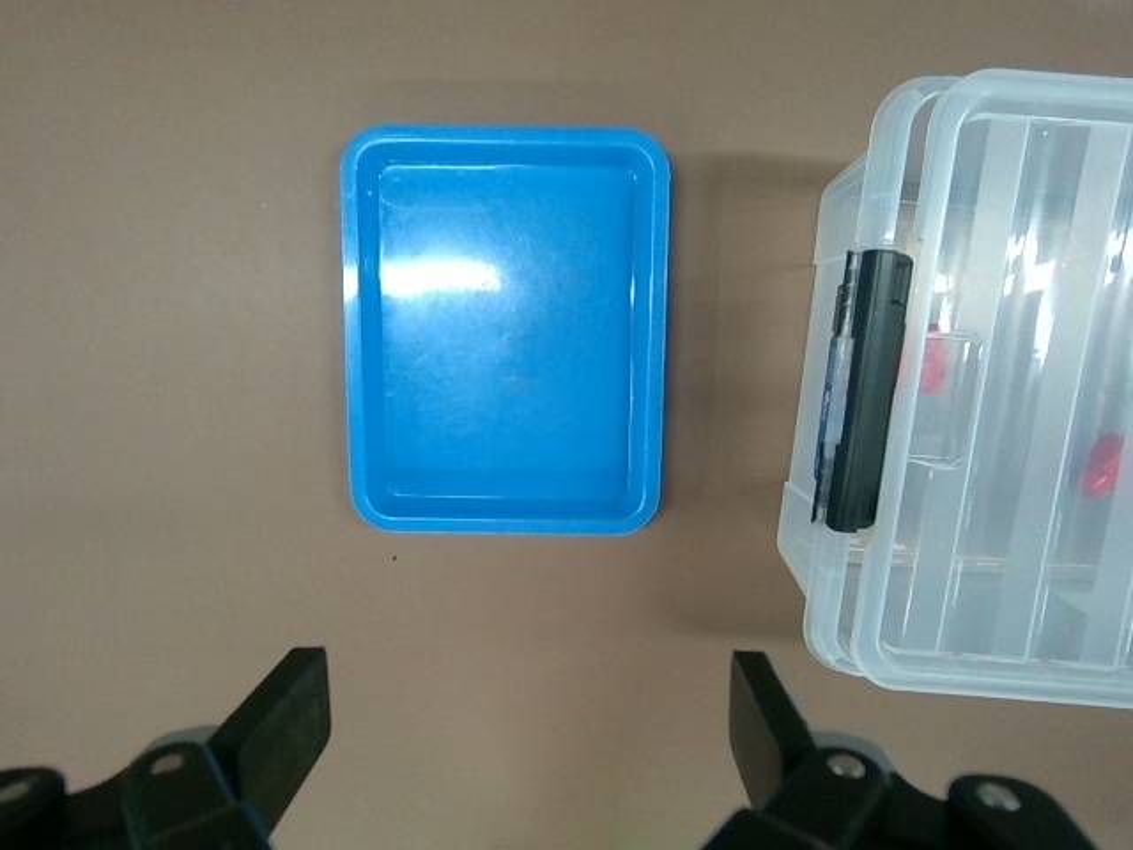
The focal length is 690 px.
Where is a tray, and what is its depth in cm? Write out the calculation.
Position in the image: (505, 339)
Endpoints: (501, 531), (506, 128)
Size in pixels = sqrt((506 - 501)^2 + (531 - 128)^2) = 403 px
Real size ≈ 33.0 cm
Depth = focal length * real size / size in pixels = 690 * 33.0 / 403 = 56.5 cm
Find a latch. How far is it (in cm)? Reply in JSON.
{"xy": [863, 392], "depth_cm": 42.6}
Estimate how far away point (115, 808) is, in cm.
10.0
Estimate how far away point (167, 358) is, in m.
0.591
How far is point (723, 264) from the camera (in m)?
0.584
